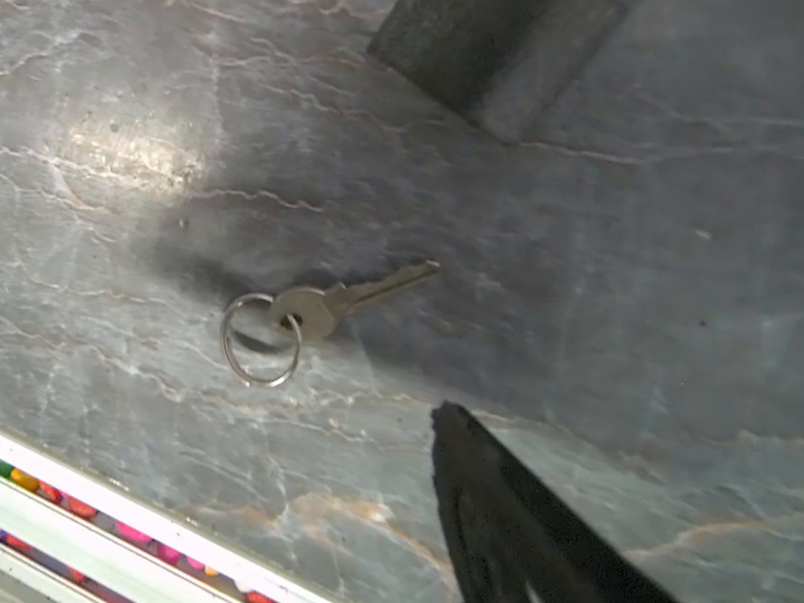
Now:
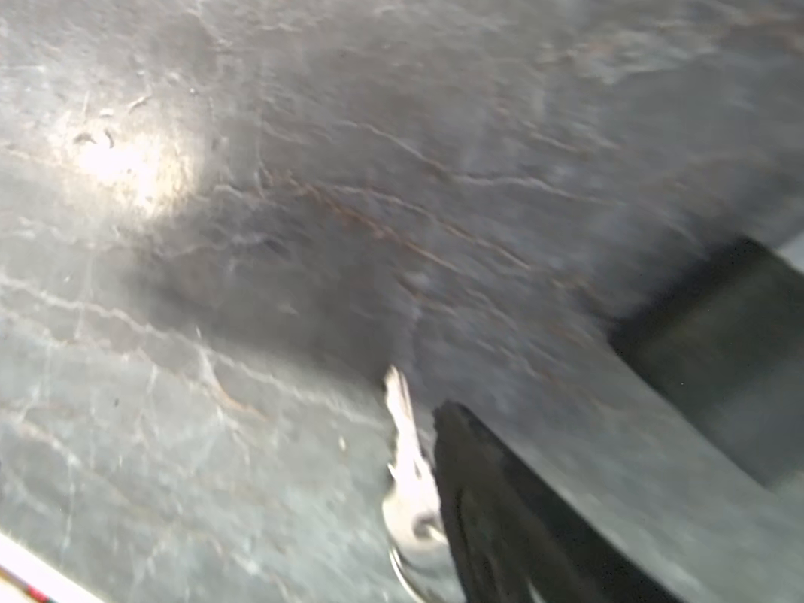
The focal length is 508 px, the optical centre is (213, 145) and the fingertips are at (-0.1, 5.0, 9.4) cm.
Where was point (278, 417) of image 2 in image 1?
[125, 211]
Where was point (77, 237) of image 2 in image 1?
out of view
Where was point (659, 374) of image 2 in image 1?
[392, 54]
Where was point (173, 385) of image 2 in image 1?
[34, 202]
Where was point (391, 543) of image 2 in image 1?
[233, 311]
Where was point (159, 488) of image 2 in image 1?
[42, 309]
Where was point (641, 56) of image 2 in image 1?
out of view
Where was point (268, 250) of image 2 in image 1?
[84, 44]
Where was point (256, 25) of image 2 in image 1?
out of view
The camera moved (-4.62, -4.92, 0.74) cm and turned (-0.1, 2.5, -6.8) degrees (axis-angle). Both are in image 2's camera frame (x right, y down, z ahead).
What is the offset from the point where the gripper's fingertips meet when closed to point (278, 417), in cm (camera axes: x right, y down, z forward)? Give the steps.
Same point in image 1: (125, 211)
Lens distortion: small
Corrected for the turn = (125, 211) rotated by (0.1, -2.5, 6.8) degrees = (95, 198)
Disparity in y = 198 - 417 = -219 px
Pixels from centre = 198 - 145 = 53 px
Depth = (focal length · move down - pixels from centre · move ahead) / disparity = (508 · (-4.92) - 53 · 0.74) / (-219) = (-2499.36 - 39.22) / (-219) = -2538.58 / (-219) = 11.6 cm
Right of the camera ≈ 1.5 cm
Down from the camera ≈ 5.8 cm
From the fingertips = (right, down, depth) - fingertips = (1.5, 5.8, 11.6) - (-0.1, 5.0, 9.4) = (1.6, 0.8, 2.2) cm
Would closing now pinch that exact spot? no
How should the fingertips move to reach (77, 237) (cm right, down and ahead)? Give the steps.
Same point in image 1: out of view, so can't triangulate
Estimated depth ≈ 12.8 cm
Right of the camera = (x - centre x) · depth / focal length = (77 - 213) · 12.8 / 508 = -3.4 cm
Down from the camera = (y - centre y) · depth / focal length = (237 - 145) · 12.8 / 508 = 2.3 cm
From the fingertips = (right, down, depth) - fingertips = (-3.4, 2.3, 12.8) - (-0.1, 5.0, 9.4) = (-3.3, -2.7, 3.4) cm
Would closing now pinch that exact spot? no
